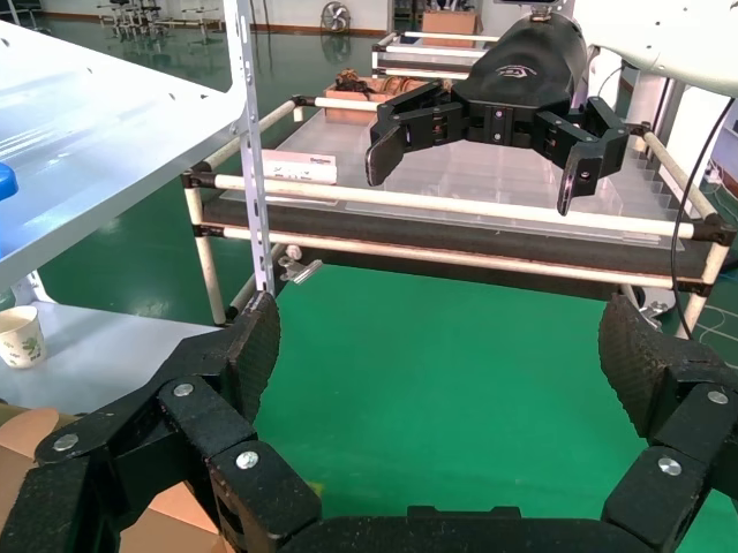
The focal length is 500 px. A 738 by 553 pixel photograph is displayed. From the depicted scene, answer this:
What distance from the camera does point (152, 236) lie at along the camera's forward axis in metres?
2.58

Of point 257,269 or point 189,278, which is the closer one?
point 257,269

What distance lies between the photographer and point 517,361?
2.299ft

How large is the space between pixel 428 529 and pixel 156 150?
0.58 meters

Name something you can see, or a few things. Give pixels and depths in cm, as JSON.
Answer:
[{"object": "roller rack", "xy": [444, 207], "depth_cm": 105.6}]

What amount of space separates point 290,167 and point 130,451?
1170 mm

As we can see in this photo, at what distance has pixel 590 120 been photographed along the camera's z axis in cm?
31.7

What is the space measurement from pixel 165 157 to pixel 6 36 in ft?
1.31

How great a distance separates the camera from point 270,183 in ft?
3.83

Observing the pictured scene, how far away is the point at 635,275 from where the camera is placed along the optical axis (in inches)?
38.87

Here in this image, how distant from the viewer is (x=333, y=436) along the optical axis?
23.70 inches

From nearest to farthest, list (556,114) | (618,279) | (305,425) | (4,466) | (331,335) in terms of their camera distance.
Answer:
(556,114)
(4,466)
(305,425)
(331,335)
(618,279)

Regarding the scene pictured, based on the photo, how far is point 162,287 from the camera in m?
2.21

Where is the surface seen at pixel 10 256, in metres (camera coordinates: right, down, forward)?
(-0.251, -0.014, 0.376)

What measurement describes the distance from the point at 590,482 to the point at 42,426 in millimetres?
574

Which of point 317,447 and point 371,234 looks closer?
point 317,447

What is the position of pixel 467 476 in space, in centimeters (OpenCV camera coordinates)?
(11.1, 22.4, 55.0)

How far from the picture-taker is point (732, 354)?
6.089ft
